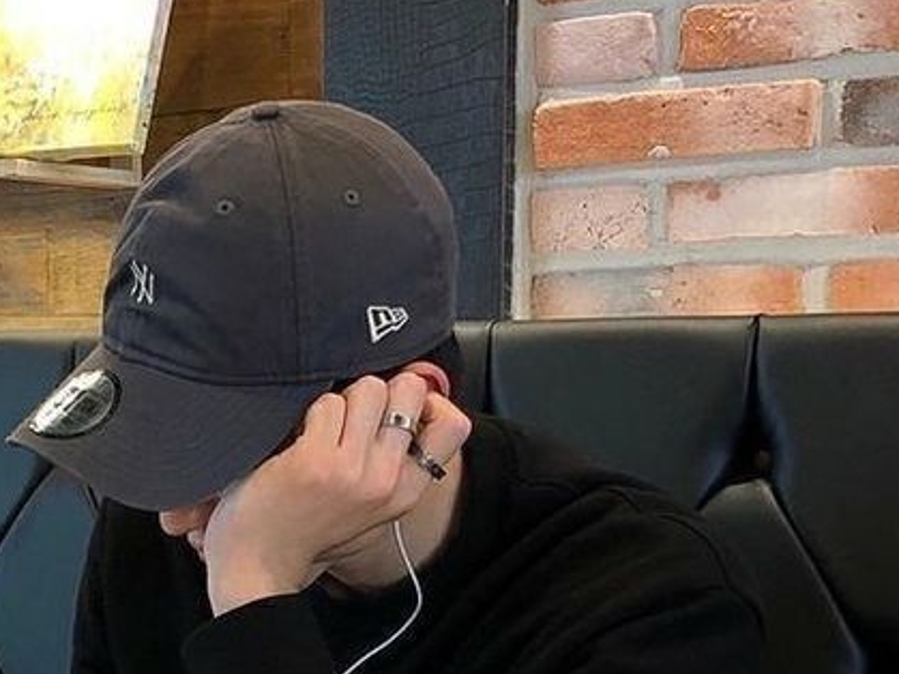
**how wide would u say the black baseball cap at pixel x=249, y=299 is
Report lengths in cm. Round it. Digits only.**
15

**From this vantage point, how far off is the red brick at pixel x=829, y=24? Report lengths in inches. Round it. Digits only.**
71

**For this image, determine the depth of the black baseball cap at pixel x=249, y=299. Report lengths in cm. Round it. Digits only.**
141

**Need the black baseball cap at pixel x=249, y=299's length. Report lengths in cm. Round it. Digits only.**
26

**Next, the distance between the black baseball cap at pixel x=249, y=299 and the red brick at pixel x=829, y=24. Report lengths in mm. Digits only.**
617

